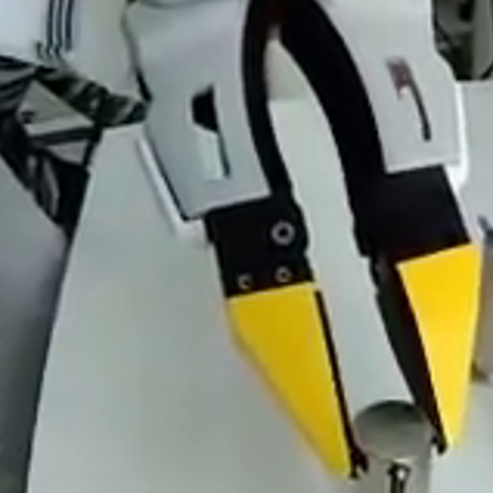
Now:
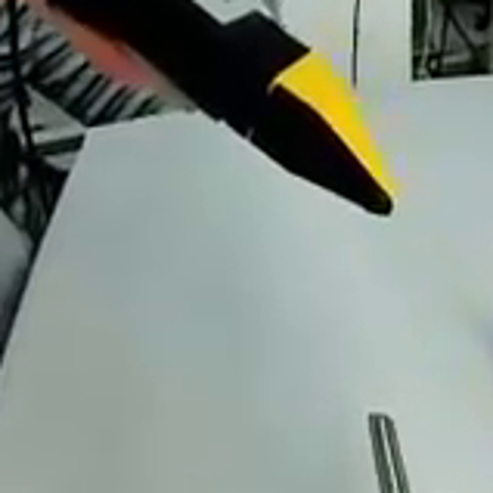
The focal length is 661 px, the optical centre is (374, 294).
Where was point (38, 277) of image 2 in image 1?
[74, 269]
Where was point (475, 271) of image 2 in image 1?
hidden
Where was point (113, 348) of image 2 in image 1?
[143, 321]
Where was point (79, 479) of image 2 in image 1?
[123, 422]
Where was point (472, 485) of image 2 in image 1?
hidden
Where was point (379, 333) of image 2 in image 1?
[357, 308]
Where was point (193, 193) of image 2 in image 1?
hidden
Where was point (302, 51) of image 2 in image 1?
moved
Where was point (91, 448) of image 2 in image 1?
[131, 398]
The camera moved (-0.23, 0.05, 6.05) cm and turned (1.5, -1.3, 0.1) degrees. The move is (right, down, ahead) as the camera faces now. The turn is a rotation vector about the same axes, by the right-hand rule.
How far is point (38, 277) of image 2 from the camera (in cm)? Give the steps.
In image 1: (74, 269)
Lens distortion: too large to triangulate
Estimated depth ≈ 27.1 cm
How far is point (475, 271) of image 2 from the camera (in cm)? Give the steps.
In image 1: hidden, so can't triangulate
Estimated depth ≈ 26.2 cm
